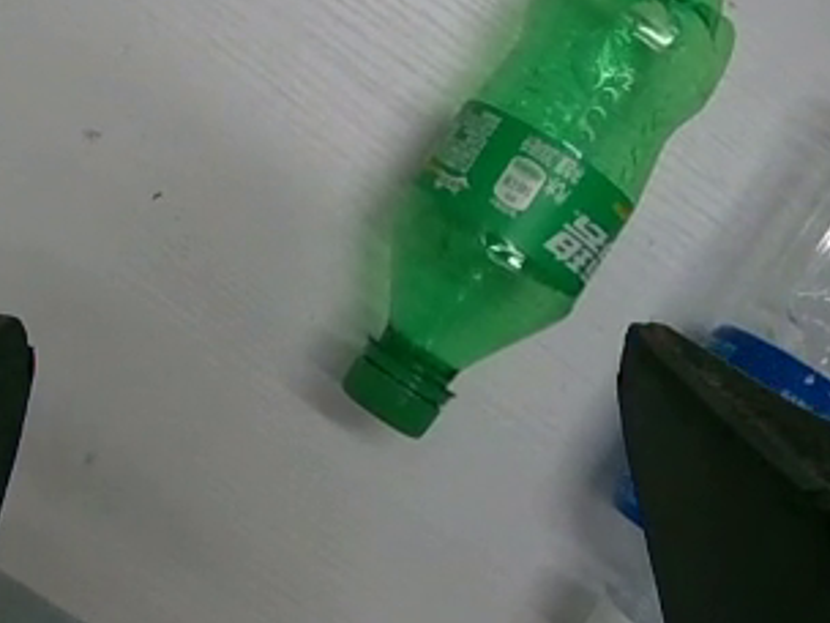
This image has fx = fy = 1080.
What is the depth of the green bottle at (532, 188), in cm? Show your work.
True size ≈ 5.8 cm
Endpoints: (443, 130), (612, 241)
Apparent size = √((612 - 443)² + (241 - 130)²) = 202 px
Distance from the camera = focal length × true size / apparent size = 1080 × 5.8 / 202 = 31.0 cm
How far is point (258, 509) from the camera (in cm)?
35.3
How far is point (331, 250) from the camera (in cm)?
35.0
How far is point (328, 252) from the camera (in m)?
0.350
